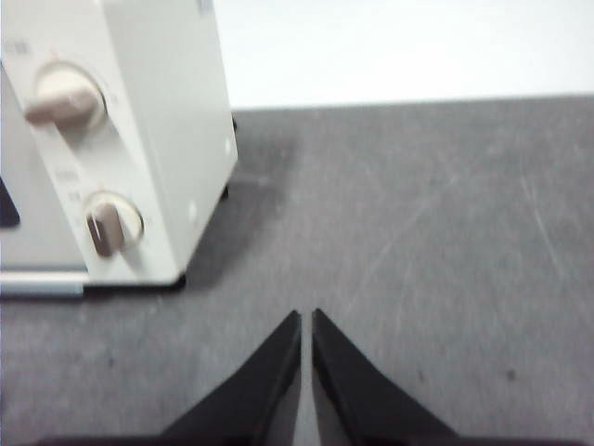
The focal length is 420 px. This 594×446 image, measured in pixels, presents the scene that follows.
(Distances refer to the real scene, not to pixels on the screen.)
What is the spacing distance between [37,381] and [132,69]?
7.81 inches

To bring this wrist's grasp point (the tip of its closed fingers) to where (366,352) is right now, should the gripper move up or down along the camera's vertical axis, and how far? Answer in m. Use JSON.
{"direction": "down", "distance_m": 0.053}

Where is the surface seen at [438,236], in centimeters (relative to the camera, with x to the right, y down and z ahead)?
(11.7, 1.3, 36.7)

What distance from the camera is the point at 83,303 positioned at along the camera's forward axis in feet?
1.045

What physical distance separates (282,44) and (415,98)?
229 mm

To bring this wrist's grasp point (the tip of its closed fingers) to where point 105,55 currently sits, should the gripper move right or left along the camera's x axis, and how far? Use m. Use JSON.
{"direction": "left", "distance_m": 0.100}

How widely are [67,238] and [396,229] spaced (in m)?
0.261

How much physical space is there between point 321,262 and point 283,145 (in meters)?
0.261

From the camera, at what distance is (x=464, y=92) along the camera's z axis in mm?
671

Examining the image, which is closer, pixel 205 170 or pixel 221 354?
pixel 221 354

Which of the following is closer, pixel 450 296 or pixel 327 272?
pixel 450 296

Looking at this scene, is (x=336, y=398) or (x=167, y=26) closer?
(x=336, y=398)

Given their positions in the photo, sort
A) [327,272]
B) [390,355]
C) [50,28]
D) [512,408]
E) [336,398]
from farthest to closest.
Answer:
[327,272] → [390,355] → [512,408] → [50,28] → [336,398]

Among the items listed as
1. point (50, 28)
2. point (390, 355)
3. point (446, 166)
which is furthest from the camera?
point (446, 166)

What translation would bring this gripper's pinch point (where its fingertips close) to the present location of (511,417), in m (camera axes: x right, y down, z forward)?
(0.110, 0.075, 0.101)

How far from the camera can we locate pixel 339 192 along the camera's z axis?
0.444 meters

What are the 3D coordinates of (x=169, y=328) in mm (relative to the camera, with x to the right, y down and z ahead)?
(-94, 74, 293)

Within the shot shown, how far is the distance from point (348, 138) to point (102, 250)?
1.270 ft

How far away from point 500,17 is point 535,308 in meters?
0.490

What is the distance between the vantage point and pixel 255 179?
18.95 inches

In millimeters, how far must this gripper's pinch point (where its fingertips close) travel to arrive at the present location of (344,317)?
175

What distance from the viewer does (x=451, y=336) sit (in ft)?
0.895

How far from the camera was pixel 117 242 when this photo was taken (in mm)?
260

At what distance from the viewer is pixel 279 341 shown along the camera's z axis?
0.099m

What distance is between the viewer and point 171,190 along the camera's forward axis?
27.1cm

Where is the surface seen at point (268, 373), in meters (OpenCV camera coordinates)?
(-0.007, 0.030, 0.084)

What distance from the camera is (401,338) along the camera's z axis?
27.4cm
